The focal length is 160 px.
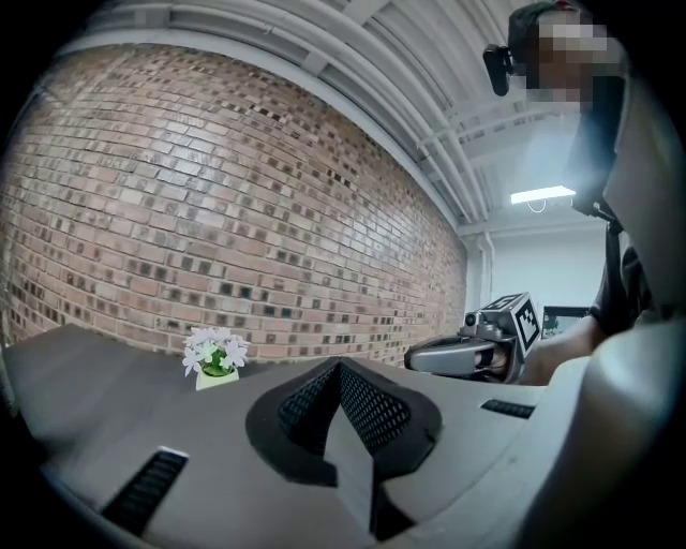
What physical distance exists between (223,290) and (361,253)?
744 millimetres

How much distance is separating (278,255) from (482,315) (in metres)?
0.702

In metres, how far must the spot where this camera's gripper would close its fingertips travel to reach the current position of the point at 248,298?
0.626

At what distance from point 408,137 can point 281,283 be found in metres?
2.077

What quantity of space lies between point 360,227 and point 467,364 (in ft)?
3.046

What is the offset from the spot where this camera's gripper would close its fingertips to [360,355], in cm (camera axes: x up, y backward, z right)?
(-47.2, -85.1, 10.7)

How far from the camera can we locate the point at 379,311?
1066 millimetres

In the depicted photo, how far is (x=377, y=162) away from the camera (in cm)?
110.6

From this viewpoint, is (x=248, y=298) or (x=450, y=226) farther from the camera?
(x=450, y=226)

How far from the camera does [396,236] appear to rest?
1198 millimetres

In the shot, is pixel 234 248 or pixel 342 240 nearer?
pixel 234 248

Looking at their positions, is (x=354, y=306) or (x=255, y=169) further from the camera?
(x=354, y=306)

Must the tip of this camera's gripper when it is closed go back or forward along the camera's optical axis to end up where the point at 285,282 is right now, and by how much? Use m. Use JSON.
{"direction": "forward", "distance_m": 0.584}

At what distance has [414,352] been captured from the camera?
14.7 centimetres

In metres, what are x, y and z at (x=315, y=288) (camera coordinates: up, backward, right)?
(-0.078, -0.784, -0.132)

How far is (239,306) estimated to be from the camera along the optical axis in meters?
0.575

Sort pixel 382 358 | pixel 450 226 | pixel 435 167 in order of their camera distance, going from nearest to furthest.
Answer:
pixel 382 358
pixel 435 167
pixel 450 226

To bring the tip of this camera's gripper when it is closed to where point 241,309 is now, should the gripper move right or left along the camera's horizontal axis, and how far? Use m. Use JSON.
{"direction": "left", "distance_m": 0.412}

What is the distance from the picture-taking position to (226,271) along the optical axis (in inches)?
21.59

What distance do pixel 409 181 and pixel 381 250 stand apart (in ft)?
2.936

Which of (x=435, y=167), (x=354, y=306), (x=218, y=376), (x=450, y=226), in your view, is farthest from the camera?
(x=450, y=226)

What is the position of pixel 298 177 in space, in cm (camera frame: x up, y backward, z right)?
(48.1, -72.8, -22.1)

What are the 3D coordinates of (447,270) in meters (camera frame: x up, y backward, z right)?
(0.031, -1.914, 1.382)

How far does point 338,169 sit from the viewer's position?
0.875 metres

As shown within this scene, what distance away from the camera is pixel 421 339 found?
4.797ft

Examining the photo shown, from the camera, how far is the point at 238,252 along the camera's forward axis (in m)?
0.576

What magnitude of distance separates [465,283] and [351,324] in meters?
2.822
